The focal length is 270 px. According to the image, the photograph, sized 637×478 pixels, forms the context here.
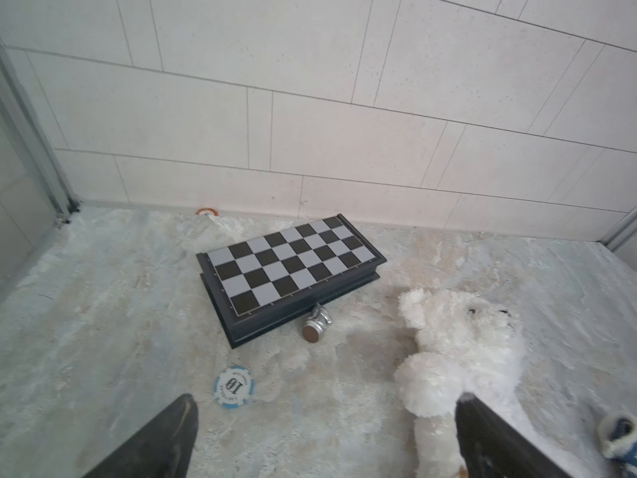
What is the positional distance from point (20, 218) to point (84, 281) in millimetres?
165

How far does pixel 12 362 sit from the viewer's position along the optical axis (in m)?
0.269

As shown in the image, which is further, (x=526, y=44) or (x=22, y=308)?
(x=526, y=44)

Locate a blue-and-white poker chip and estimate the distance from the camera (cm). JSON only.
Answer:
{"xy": [233, 386], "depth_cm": 28.1}

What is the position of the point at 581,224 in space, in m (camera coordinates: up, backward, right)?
(0.031, -0.635, 0.641)

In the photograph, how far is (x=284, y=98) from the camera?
42.1 centimetres

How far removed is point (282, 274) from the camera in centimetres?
35.8

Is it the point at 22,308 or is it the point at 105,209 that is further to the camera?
the point at 105,209

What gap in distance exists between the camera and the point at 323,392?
0.958 feet

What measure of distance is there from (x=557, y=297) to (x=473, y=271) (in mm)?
157

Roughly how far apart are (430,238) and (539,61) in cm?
30.7

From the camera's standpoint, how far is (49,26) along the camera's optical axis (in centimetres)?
34.7

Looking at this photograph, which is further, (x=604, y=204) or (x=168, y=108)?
(x=604, y=204)

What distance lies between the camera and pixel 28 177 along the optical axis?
411 mm

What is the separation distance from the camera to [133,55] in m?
0.372

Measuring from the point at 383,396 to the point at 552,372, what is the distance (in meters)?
0.261

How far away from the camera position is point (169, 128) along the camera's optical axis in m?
0.430

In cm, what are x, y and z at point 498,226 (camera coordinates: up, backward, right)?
(2.6, -61.6, 42.3)
